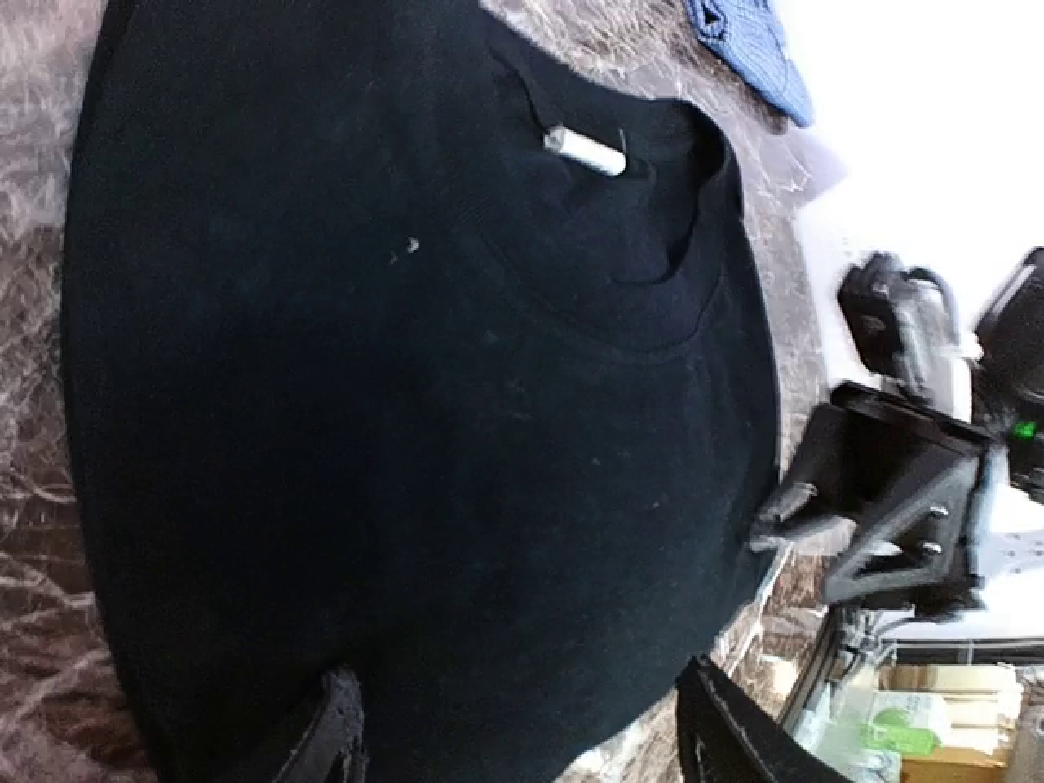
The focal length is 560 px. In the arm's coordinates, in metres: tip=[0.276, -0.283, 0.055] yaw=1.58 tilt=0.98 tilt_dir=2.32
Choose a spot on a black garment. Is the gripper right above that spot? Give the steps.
Black garment: at (421, 384)
Spot straight below the gripper: (400, 651)
Error right in the picture ≈ 0.004 m
Error up in the picture ≈ 0.061 m
Picture right, in the arm's axes = (cos(yaw), sin(yaw)) = (cos(1.58), sin(1.58)) = (-0.009, 1.000)
Picture up, in the arm's axes = (-sin(yaw), cos(yaw)) = (-1.000, -0.009)
Move = error right × picture right + error up × picture up = 0.004 × (-0.009, 1.000) + 0.061 × (-1.000, -0.009) = (-0.061, 0.003) m
Target = tip + move = (0.276, -0.283) + (-0.061, 0.003) = (0.215, -0.280) m
Distance to move = √((-0.061)² + 0.003²) = 0.061 m
Lined up (within 0.02 m)? 0.061 ≥ 0.02, so no
